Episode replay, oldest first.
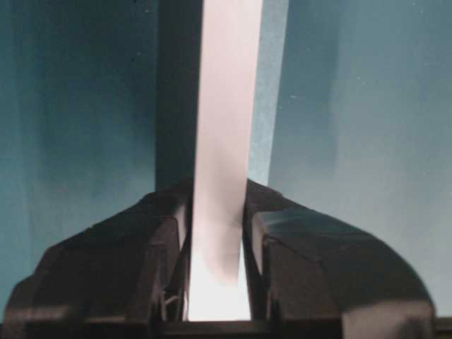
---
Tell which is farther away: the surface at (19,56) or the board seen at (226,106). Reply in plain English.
Comparing the board seen at (226,106) and the surface at (19,56), the more distant object is the surface at (19,56).
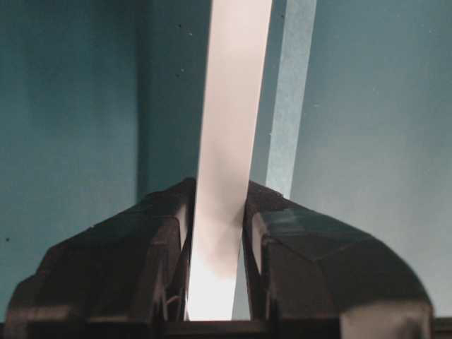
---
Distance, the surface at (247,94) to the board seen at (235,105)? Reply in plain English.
The distance separating the surface at (247,94) and the board seen at (235,105) is roughly 0.5 cm.
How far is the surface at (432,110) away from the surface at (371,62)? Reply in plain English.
The surface at (432,110) and the surface at (371,62) sit about 3.5 cm from each other.
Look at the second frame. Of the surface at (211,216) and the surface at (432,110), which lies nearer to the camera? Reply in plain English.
Of the surface at (211,216) and the surface at (432,110), the camera is closer to the surface at (211,216).
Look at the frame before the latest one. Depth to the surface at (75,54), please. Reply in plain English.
Judging by eye, the surface at (75,54) is 16.6 cm from the camera.
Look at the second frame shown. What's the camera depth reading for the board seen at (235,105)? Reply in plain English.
From the lens, the board seen at (235,105) is about 12.6 cm away.
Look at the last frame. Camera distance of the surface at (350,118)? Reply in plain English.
Relative to the camera, the surface at (350,118) sits at a depth of 19.9 cm.
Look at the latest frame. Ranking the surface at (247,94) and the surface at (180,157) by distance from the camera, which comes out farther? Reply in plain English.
Between the surface at (247,94) and the surface at (180,157), the more distant from the lens is the surface at (180,157).
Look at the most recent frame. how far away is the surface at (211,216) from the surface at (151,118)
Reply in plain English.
The vector from the surface at (151,118) to the surface at (211,216) has a length of 7.8 cm.
